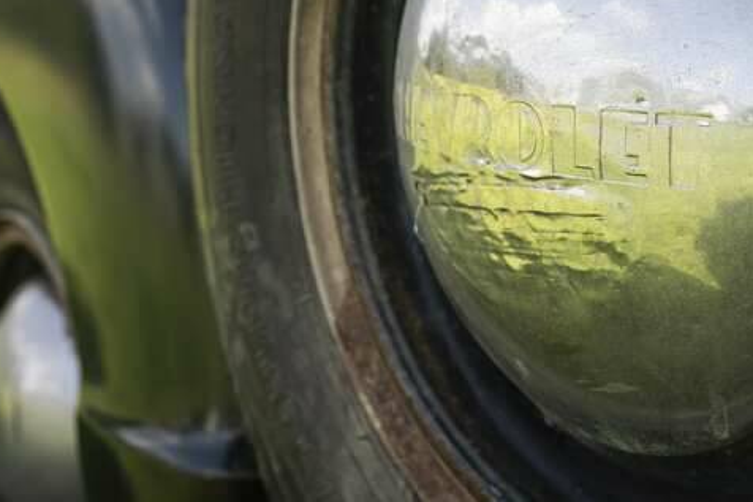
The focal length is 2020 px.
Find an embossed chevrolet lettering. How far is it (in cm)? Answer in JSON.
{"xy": [549, 135], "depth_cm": 88.2}
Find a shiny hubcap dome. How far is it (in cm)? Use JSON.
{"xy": [641, 113], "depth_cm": 84.5}
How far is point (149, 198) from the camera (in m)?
1.153
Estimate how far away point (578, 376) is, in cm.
91.2
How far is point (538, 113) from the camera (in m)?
0.889
